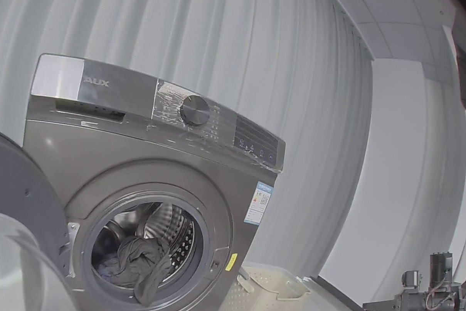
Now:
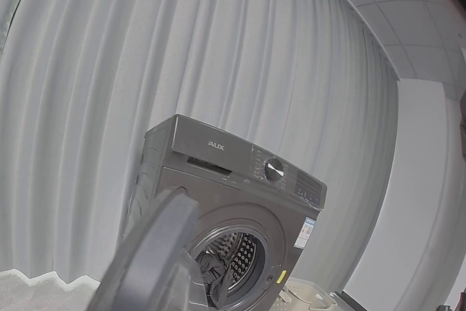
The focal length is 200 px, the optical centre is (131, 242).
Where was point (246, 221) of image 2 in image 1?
[165, 187]
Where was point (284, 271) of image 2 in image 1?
[235, 254]
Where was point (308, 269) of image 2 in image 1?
[276, 252]
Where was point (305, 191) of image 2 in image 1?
[252, 144]
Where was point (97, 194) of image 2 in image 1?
hidden
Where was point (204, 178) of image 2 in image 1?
[84, 127]
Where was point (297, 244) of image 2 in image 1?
[248, 218]
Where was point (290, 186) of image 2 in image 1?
[225, 136]
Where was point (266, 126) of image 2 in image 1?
[218, 91]
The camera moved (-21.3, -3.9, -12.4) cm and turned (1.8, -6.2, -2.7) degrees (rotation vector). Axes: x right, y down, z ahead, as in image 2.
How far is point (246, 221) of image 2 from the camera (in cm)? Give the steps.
Match in image 1: (165, 187)
Lens distortion: too large to triangulate
Depth ~ 52.1 cm
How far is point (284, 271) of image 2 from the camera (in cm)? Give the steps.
Match in image 1: (235, 254)
Lens distortion: too large to triangulate
Depth ~ 61.1 cm
